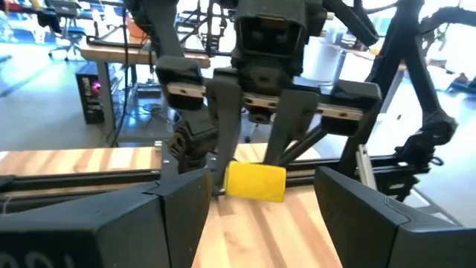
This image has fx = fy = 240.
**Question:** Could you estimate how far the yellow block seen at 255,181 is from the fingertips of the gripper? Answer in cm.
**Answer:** 0.5 cm from the fingertips.

